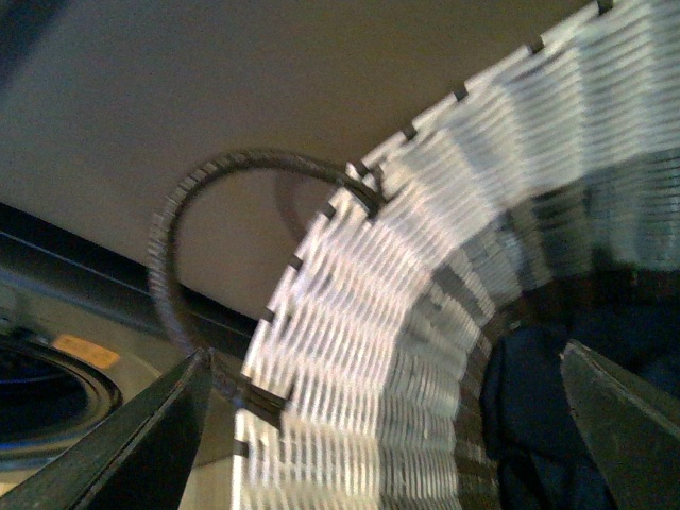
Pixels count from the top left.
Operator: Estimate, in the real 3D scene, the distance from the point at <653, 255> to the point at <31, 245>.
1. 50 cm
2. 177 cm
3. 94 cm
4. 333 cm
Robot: 1. 50 cm
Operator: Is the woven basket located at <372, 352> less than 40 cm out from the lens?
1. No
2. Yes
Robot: 2. Yes
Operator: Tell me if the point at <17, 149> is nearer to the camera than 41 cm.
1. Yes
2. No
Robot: 1. Yes
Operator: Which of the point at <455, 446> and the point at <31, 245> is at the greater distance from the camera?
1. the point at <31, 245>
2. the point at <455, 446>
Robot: 2. the point at <455, 446>
